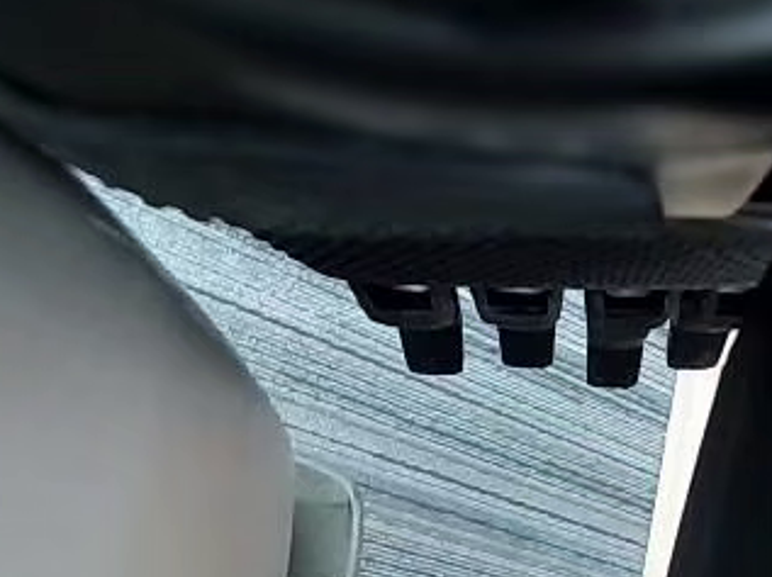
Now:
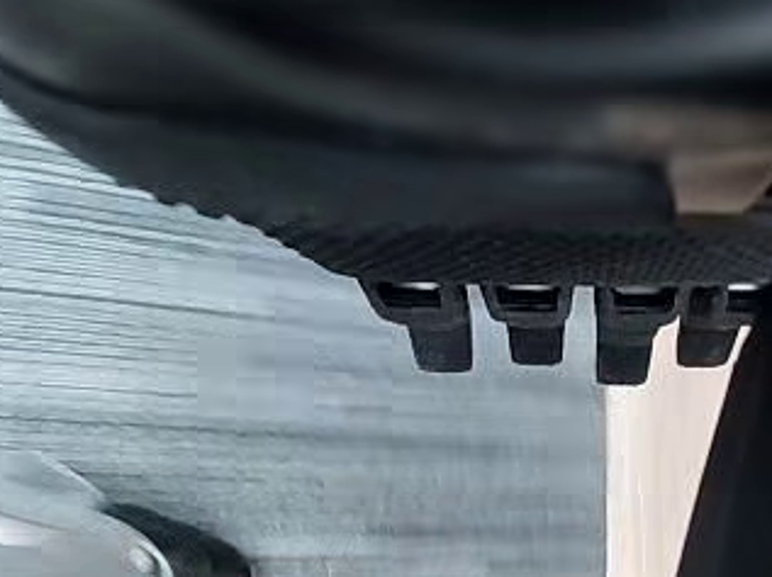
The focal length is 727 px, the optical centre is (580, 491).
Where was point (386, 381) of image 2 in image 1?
[435, 433]
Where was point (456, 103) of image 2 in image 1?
on the gripper
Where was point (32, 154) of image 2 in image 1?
hidden
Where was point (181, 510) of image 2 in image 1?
hidden
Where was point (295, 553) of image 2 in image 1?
out of view
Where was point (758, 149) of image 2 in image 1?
on the gripper
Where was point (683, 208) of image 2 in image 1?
on the gripper
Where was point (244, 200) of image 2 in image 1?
on the gripper
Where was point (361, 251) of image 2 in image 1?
on the gripper
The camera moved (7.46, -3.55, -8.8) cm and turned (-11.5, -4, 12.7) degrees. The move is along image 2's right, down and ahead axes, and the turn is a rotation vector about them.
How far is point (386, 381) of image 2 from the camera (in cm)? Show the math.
Same point in image 1: (435, 433)
Lens distortion: small
Corrected for the turn = (435, 433) rotated by (11.5, 4, -12.7) degrees = (457, 314)
Parallax in x = 457 - 386 = 71 px
Pixels from centre = 457 - 580 = -123 px
Depth = (focal length * move right - pixels from centre * move ahead) / parallax = (727 * 7.46 - (-123) * (-8.8)) / 71 = (5423.42 - 1082.4) / 71 = 4341.02 / 71 = 61.1 cm
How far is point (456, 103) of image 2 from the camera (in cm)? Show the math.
Same point in image 1: it moves with the camera, so can't triangulate
Estimated depth ~ 4.7 cm
